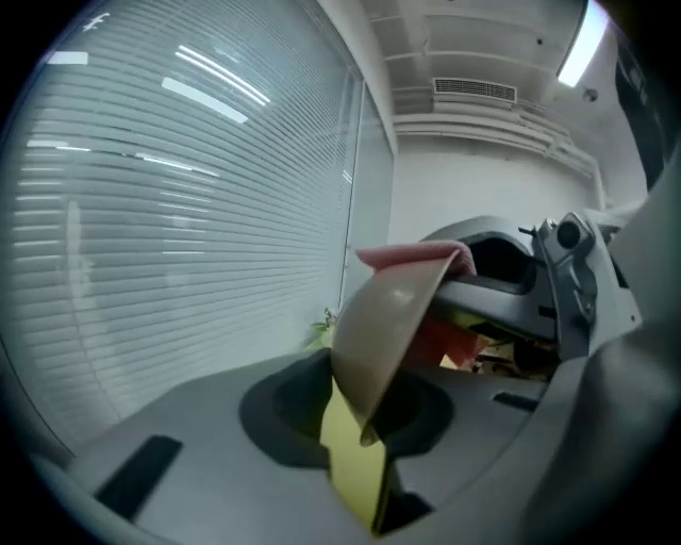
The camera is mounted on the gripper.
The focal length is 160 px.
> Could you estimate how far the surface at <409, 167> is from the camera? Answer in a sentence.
The distance between the lens and the surface at <409, 167> is 166.8 cm.
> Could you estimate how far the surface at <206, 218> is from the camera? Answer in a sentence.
The distance between the lens and the surface at <206, 218> is 26.4 cm.
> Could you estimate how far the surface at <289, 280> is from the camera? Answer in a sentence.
The distance between the lens and the surface at <289, 280> is 52.9 cm.
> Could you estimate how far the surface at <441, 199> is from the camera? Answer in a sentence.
The distance between the lens and the surface at <441, 199> is 156.0 cm.
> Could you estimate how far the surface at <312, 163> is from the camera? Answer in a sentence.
The distance between the lens and the surface at <312, 163> is 51.3 cm.
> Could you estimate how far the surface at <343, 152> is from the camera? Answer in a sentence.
The distance between the lens and the surface at <343, 152> is 67.4 cm.
